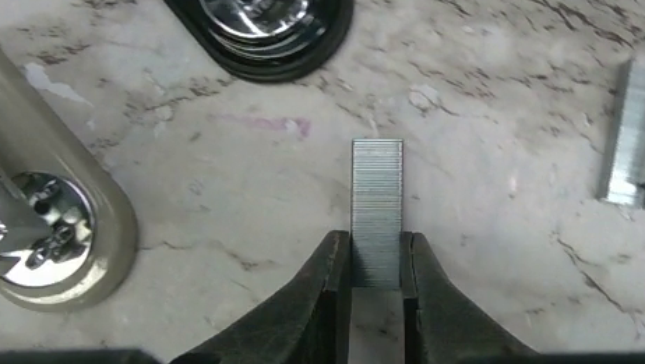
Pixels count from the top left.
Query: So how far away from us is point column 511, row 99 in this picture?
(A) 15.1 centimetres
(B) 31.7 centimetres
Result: A
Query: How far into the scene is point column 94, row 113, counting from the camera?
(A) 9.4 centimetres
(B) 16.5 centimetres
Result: B
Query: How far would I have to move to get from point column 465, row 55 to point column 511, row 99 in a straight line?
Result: 1.7 centimetres
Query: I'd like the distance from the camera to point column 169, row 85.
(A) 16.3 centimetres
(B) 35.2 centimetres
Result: A
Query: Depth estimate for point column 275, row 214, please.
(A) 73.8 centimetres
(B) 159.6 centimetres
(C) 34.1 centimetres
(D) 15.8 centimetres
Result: D
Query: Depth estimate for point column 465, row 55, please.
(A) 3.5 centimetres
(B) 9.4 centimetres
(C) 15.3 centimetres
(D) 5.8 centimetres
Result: C
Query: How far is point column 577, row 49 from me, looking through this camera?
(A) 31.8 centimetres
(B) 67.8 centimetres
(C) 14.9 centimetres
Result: C
